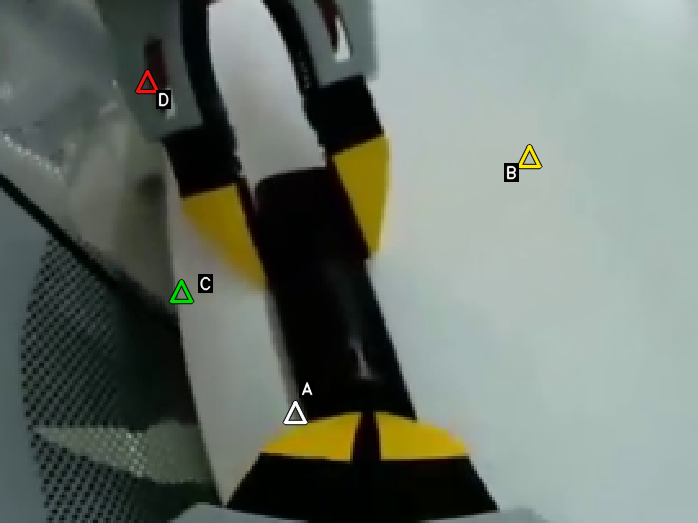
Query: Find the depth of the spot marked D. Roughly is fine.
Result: 11 centimeters
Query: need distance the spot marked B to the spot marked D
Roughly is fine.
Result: 17 centimeters
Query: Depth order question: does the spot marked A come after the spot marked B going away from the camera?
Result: no
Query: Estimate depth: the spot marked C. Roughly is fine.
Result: 16 centimeters
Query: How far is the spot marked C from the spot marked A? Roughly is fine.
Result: 7 centimeters
